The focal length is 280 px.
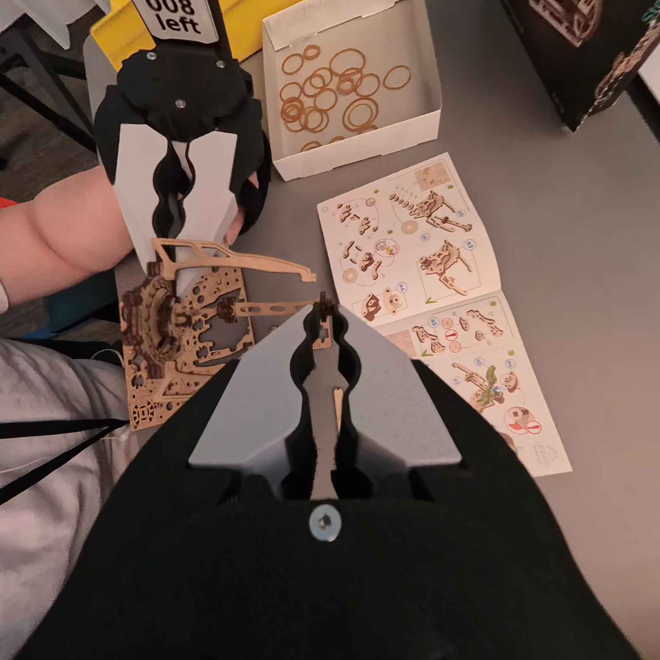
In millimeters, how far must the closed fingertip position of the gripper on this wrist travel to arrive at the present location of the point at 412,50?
334

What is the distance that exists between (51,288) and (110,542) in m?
0.433

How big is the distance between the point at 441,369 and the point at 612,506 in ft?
0.502

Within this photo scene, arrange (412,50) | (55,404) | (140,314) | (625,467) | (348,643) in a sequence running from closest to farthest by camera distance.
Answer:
1. (348,643)
2. (140,314)
3. (625,467)
4. (412,50)
5. (55,404)

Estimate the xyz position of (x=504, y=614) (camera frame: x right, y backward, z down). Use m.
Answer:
(0.025, -0.040, 0.041)

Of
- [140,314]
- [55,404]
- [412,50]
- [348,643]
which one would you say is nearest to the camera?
[348,643]

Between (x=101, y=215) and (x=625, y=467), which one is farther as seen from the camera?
(x=101, y=215)

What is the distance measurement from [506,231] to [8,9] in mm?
3146

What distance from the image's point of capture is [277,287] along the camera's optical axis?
0.307 m

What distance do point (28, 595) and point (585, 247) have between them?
1.896 feet

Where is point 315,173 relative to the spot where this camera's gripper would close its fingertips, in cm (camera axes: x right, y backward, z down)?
(-1.5, -15.7, -16.2)

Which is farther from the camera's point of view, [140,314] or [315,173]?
[315,173]

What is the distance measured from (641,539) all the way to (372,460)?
0.279m

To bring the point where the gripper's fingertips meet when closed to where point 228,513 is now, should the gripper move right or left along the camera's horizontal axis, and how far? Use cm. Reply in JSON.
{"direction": "left", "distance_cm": 1.7}

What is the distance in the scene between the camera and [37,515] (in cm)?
27.5

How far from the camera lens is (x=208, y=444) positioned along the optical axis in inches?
2.67

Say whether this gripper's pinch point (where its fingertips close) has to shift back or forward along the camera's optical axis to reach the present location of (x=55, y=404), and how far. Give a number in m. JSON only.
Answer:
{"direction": "forward", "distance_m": 0.173}

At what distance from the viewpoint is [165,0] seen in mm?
147

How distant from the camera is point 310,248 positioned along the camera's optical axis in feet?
0.991

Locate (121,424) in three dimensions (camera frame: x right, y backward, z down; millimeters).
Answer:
(-294, -390, 132)

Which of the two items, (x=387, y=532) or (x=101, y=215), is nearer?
(x=387, y=532)

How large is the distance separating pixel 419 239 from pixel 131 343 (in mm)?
236

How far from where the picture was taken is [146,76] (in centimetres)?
16.2

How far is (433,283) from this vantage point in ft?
0.824

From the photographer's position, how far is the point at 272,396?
0.266 feet

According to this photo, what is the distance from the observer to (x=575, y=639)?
0.125 feet

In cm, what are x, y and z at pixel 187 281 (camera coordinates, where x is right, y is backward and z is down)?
(-7.4, -14.4, -2.5)
